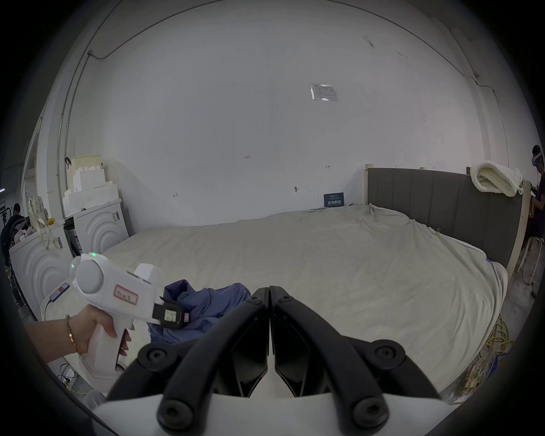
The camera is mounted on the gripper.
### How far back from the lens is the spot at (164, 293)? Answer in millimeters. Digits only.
281

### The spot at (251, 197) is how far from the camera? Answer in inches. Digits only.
48.1

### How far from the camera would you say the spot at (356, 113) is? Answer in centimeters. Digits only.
105.9

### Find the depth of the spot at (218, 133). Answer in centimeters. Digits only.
107.9

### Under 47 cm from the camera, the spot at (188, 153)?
nope

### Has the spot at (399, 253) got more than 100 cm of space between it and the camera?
nope

